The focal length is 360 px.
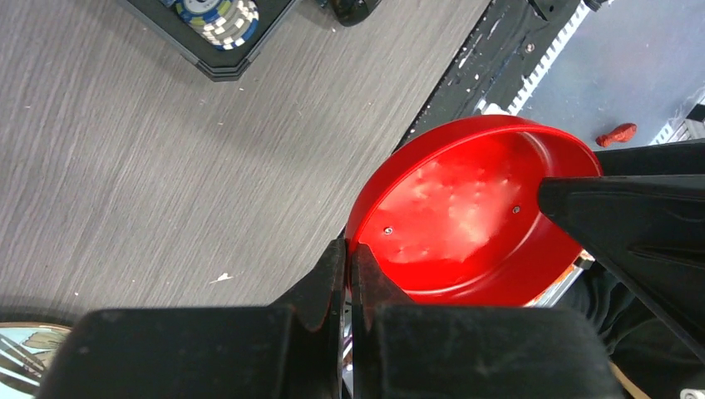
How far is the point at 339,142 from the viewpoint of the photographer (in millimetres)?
367

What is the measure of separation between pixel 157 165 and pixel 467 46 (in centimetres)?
32.5

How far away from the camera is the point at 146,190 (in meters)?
0.31

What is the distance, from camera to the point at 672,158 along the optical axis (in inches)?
5.69

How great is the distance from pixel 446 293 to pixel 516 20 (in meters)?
0.34

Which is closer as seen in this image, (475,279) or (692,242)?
(692,242)

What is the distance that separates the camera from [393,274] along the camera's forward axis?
0.17 m

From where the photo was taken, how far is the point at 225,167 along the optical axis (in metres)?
0.33

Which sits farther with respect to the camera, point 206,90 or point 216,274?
point 216,274

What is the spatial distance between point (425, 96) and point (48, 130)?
0.33 metres

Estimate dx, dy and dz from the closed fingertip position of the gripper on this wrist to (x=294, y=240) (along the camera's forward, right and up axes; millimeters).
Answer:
(251, -62, -25)

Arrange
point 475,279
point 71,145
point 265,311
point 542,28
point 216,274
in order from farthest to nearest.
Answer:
point 542,28 > point 216,274 > point 71,145 > point 475,279 > point 265,311

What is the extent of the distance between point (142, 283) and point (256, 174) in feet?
0.50

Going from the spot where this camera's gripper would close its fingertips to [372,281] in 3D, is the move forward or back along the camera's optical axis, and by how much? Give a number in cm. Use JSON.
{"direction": "back", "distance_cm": 5.4}

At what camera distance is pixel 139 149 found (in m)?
0.29

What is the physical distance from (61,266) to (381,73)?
0.34 m

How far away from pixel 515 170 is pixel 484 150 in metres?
0.02

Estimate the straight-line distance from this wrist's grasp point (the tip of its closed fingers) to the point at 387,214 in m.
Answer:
0.02

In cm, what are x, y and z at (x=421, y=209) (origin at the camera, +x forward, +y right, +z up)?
(15.6, 3.0, -0.3)

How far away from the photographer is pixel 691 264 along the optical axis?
0.11m

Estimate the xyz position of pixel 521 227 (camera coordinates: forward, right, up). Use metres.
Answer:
(0.175, 0.083, -0.012)

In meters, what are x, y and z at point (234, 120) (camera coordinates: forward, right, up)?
(0.313, -0.102, 0.071)

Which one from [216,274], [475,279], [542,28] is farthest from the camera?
[542,28]

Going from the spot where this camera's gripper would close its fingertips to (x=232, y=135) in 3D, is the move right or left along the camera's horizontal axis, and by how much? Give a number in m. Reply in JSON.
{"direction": "left", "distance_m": 0.104}

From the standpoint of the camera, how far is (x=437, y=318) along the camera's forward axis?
34 mm

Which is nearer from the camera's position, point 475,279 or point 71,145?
point 475,279

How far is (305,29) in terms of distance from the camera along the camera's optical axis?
302mm
